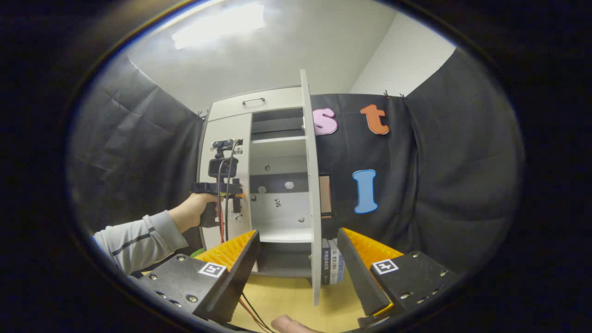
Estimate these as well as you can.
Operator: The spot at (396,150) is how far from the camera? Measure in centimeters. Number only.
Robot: 80.8
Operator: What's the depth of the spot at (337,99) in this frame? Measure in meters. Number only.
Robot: 0.983
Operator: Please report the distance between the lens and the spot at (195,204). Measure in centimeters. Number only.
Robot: 28.8
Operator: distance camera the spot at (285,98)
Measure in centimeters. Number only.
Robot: 62.8
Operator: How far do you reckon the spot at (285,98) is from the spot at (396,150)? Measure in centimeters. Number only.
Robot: 77.0
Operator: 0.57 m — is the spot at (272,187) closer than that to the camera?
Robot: No
